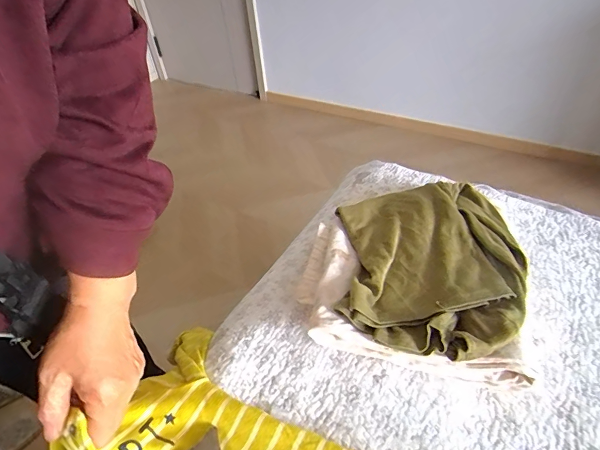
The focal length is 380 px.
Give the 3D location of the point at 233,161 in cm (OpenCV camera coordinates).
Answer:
(-34.1, -32.3, 194.8)

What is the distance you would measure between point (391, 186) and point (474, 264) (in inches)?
9.15

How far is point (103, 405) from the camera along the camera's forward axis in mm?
301

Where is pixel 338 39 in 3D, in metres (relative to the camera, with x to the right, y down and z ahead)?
(0.170, -0.818, 1.688)

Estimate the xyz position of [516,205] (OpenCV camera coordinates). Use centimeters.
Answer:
(33.9, -3.0, 59.9)

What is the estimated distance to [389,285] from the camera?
0.422m

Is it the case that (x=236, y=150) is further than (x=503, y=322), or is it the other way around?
(x=236, y=150)

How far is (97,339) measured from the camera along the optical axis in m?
0.312

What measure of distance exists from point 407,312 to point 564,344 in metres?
0.180

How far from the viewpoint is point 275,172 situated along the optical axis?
1.872 meters

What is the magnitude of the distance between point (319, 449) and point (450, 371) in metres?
0.144

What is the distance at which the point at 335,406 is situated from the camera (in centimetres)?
37.9

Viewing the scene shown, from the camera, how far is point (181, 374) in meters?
0.425

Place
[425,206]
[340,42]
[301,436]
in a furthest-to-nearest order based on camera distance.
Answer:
[340,42]
[425,206]
[301,436]

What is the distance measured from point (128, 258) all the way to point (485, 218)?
0.432 meters

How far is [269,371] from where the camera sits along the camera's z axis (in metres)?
0.413

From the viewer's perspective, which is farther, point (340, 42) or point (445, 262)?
point (340, 42)

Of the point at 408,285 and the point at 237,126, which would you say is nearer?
the point at 408,285

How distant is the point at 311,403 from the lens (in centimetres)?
38.5

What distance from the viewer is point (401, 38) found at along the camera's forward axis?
139.0 cm

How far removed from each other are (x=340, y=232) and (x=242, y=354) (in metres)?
0.196

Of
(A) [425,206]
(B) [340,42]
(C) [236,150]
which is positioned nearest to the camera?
(A) [425,206]

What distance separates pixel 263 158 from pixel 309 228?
4.585ft
